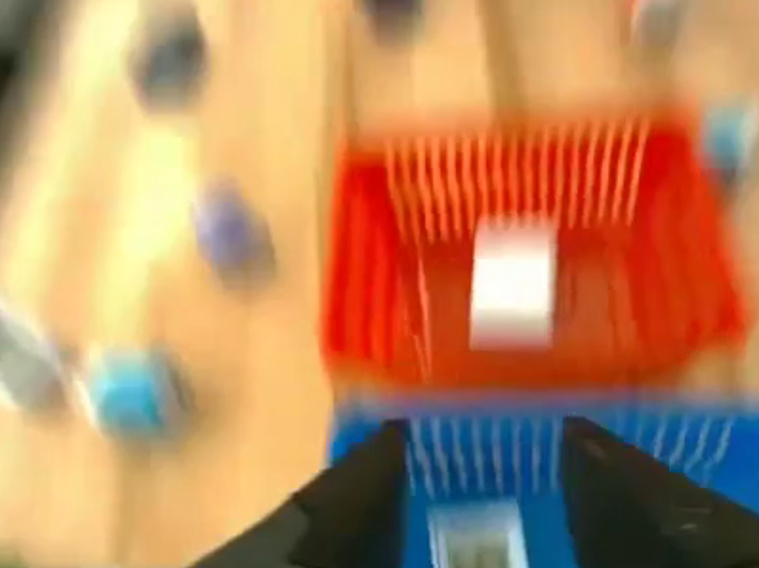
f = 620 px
Can you tell how far the blue tray at (483, 458) is from the camera in cm? Round it.
23cm
Tell me how far it is between the white charger block at (515, 248) and the red tray at (605, 176). (in cm) Round it.
5cm
Would the red tray at (605, 176) go between two walls 8.5cm apart?
no
